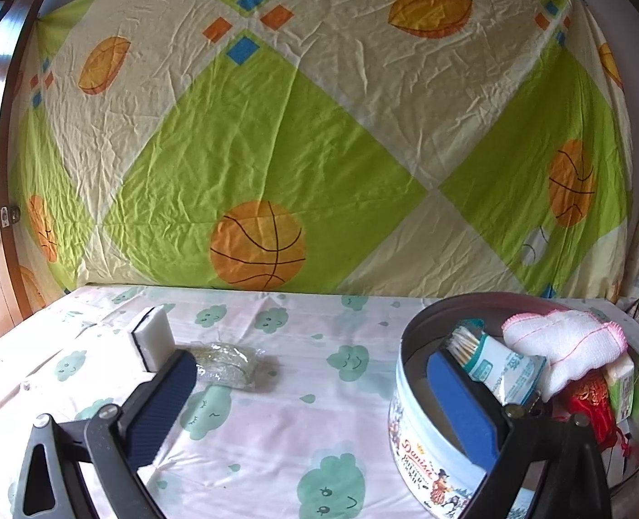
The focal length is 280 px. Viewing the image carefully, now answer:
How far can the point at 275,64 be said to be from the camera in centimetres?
30.7

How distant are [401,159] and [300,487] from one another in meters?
0.369

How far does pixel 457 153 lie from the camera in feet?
1.093

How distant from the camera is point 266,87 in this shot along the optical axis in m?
0.318

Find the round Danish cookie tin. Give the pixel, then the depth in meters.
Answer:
[415,435], 0.132 meters

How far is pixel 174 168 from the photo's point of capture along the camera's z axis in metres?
0.358

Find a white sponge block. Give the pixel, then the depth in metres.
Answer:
(154, 344), 0.245 metres

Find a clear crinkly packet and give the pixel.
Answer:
[229, 365]

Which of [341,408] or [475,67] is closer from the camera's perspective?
[341,408]

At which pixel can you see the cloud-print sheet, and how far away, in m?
(274, 440), 0.179 m

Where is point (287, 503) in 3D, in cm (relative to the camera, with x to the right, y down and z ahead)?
(-1.9, 15.4, 12.5)

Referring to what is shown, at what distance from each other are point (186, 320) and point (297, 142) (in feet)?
0.950

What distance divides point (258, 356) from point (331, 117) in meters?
0.302

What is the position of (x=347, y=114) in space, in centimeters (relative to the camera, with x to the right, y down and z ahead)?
(3.6, -18.8, 32.4)

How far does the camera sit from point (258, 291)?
0.434 meters

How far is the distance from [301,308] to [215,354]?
163 mm

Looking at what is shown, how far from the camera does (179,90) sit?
32.0cm

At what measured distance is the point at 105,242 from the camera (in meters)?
0.408

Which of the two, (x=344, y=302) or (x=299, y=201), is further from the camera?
(x=344, y=302)

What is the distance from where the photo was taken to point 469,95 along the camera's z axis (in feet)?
0.994

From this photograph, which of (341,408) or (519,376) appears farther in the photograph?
(341,408)
